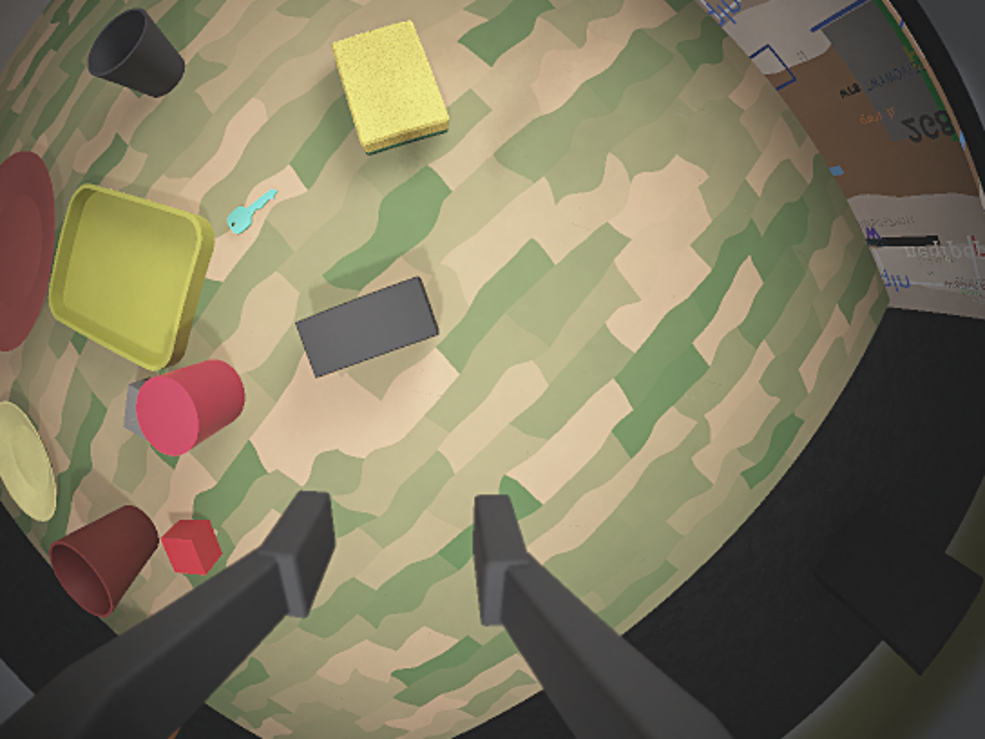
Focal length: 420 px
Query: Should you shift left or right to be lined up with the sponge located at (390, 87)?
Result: left
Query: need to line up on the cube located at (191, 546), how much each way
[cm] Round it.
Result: 22 to the left; 16 down
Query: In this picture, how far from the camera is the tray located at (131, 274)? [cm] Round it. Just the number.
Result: 30
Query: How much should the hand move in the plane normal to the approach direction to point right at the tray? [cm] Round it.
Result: 27 to the left; 8 up
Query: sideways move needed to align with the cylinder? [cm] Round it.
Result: 16 to the left
